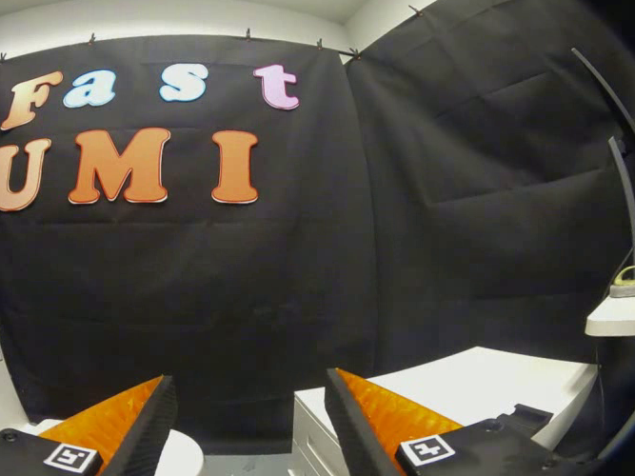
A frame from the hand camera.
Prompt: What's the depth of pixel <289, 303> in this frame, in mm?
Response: 1161

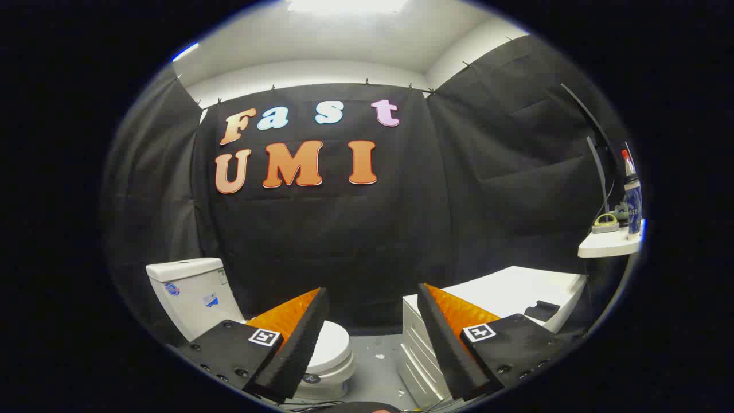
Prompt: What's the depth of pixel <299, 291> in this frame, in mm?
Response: 1067

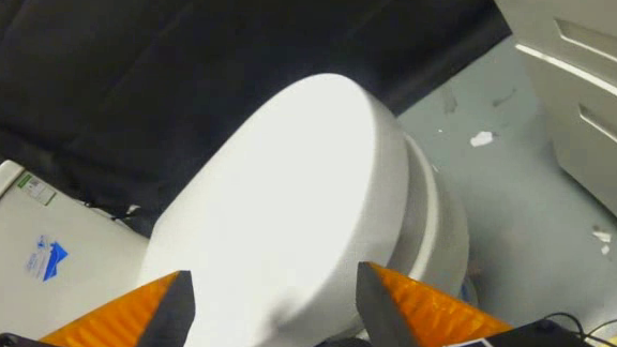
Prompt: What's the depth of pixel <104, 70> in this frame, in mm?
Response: 862

